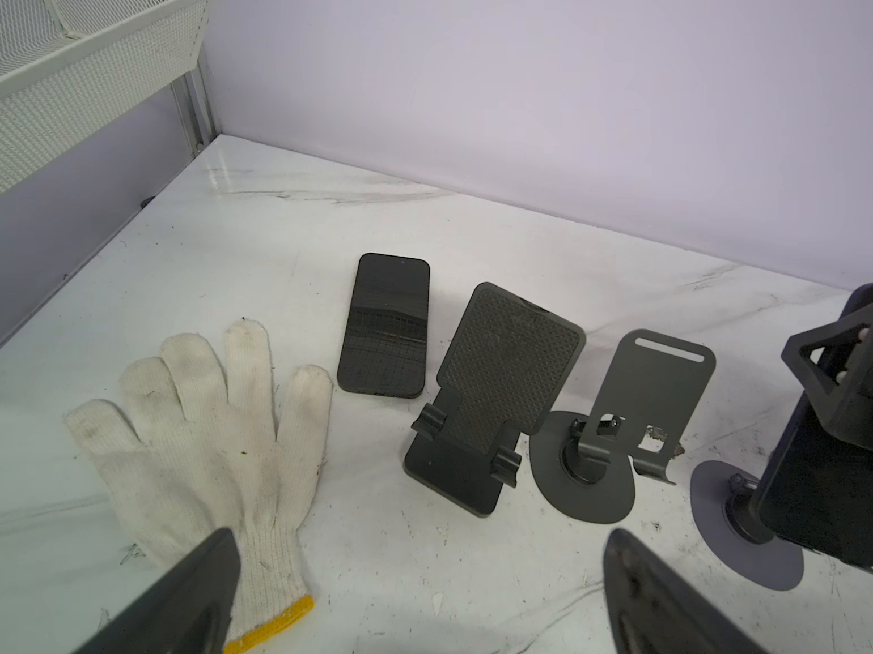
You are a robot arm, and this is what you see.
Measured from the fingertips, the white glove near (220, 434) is 222 mm away.
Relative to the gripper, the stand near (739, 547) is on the right.
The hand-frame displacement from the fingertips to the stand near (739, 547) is 230 mm to the right, 170 mm down and 121 mm forward.
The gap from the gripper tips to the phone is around 282 mm.
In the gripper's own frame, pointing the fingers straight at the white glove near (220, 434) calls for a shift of 143 mm to the left and 89 mm down.
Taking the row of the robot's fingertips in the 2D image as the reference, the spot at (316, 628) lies below it.
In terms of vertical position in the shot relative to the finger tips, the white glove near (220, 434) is further up.
